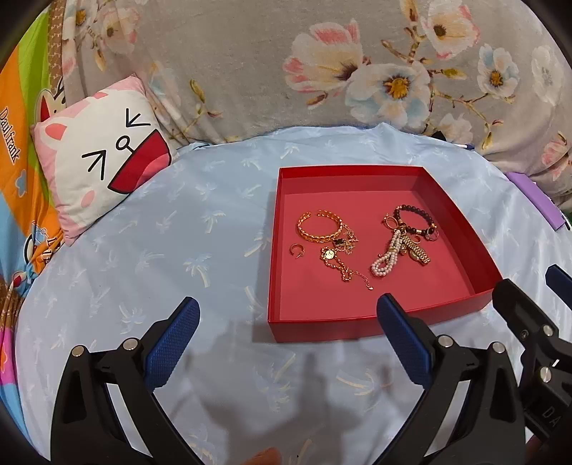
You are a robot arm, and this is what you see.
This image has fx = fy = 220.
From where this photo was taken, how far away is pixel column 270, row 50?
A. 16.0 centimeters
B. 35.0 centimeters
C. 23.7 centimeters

B

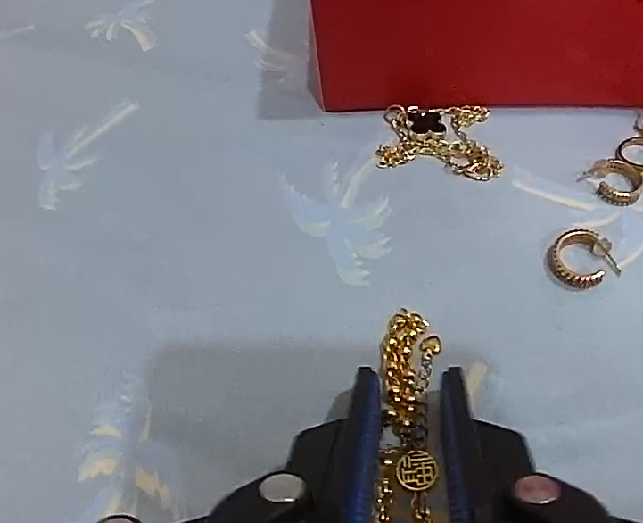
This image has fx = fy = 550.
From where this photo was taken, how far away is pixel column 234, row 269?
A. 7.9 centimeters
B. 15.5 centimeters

B

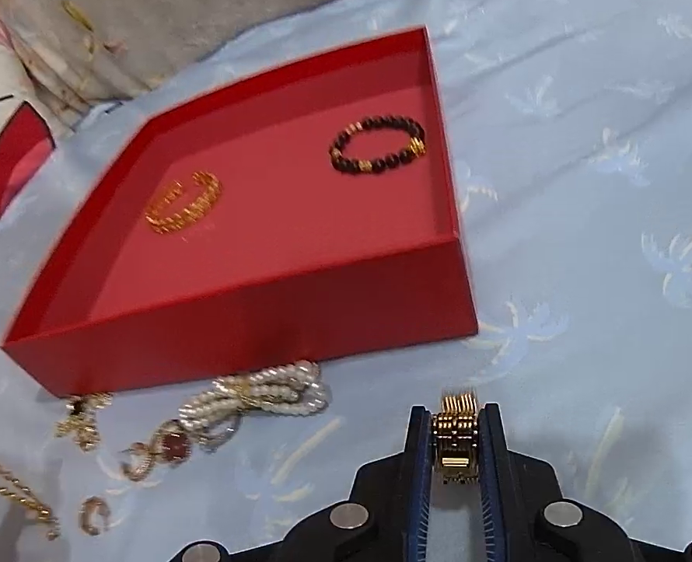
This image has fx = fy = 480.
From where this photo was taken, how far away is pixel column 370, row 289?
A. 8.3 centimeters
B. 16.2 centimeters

B

